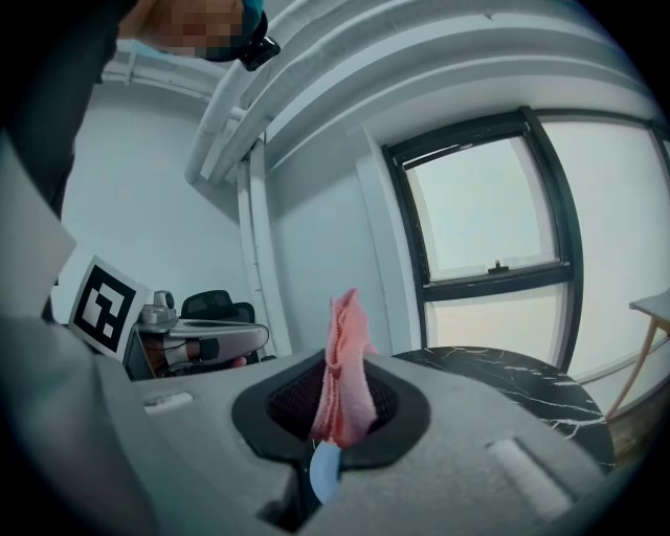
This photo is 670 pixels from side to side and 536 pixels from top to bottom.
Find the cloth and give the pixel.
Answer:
(344, 378)

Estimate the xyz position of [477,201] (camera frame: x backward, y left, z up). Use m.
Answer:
(-0.624, -0.740, 0.350)

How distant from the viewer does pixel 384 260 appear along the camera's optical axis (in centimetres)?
62.7

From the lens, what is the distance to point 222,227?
97.8 cm

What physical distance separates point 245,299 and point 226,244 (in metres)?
0.422

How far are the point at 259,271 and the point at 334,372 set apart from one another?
842 millimetres

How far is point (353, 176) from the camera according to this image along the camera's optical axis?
665 millimetres

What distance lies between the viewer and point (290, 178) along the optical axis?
0.893 meters

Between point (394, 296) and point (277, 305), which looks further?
point (277, 305)

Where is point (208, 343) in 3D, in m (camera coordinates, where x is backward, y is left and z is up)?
(-0.109, 0.113, -0.067)

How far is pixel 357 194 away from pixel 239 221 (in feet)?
3.101

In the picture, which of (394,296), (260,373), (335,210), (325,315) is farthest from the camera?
(325,315)

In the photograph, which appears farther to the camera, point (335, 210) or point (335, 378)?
point (335, 210)

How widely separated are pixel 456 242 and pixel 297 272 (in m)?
0.933

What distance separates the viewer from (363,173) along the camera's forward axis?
625 millimetres

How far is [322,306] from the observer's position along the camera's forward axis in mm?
869

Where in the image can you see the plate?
[326, 474]

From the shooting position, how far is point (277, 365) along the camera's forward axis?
75mm

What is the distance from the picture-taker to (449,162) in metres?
0.656
